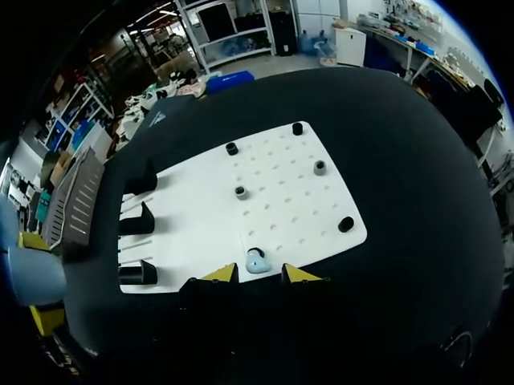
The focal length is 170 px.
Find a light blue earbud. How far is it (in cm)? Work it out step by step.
Location: (257, 260)
Edge pixels: (248, 270), (263, 256)
Size in the image = √((263 - 248)² + (270 - 256)²) = 21 px
Real size ≈ 1.3 cm
Depth = focal length × real size / size in the image = 170 × 1.3 / 21 = 10.5 cm
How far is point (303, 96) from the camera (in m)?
0.230
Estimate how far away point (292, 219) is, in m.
0.147
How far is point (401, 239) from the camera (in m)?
0.122
